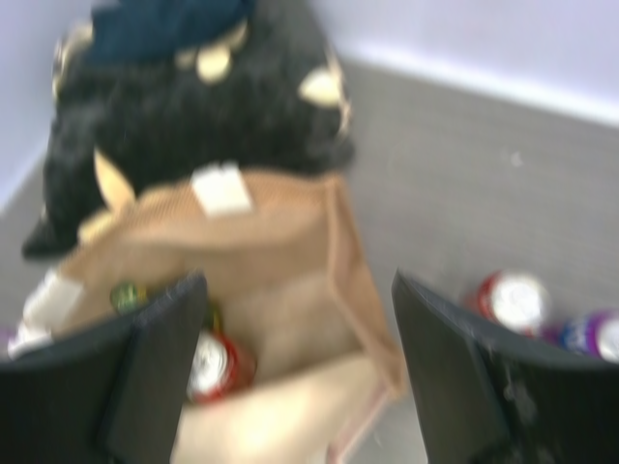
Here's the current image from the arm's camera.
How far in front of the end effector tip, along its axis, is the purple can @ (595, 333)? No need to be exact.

0.07 metres

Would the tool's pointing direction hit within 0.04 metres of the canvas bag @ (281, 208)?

no

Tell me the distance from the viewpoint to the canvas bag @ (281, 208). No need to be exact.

0.29 metres

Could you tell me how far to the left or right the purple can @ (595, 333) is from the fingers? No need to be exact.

right by 0.27 metres

